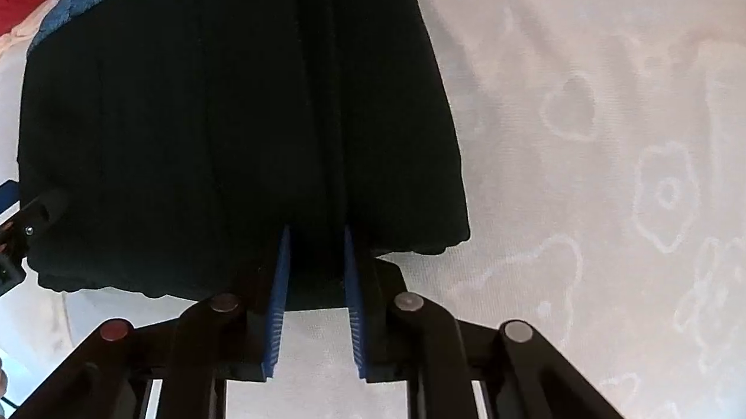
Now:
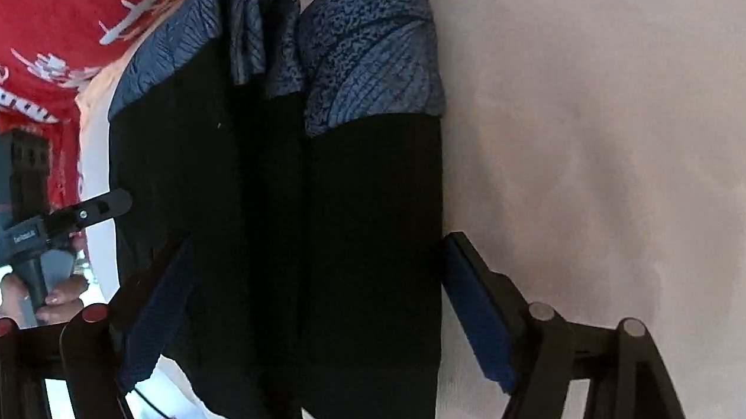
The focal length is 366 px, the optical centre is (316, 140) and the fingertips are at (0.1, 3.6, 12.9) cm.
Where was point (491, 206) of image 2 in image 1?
[456, 53]
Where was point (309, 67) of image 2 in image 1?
out of view
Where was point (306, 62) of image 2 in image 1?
out of view
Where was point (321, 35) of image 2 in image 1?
out of view
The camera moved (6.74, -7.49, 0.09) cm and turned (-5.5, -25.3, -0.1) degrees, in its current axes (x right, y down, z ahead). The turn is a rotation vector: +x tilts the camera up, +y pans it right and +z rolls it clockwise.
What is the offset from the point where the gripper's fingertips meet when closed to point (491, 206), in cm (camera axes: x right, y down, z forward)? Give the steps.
Same point in image 1: (456, 53)
Lens distortion: too large to triangulate
Depth: about 11.0 cm
Right of the camera: about 5.8 cm
Down from the camera: about 2.2 cm
Offset = (right, down, depth) - fingertips = (5.8, 2.2, 11.0) - (0.1, 3.6, 12.9) = (5.7, -1.4, -1.9) cm
Between the fingers? no
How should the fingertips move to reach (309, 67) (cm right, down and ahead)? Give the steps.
Same point in image 1: out of view, so can't triangulate
Depth: about 11.8 cm
Right of the camera = (x - centre x) * depth / focal length = (309 - 316) * 11.8 / 366 = -0.2 cm
Down from the camera = (y - centre y) * depth / focal length = (67 - 140) * 11.8 / 366 = -2.4 cm
Offset = (right, down, depth) - fingertips = (-0.2, -2.4, 11.8) - (0.1, 3.6, 12.9) = (-0.3, -6.0, -1.1) cm
Between the fingers? no
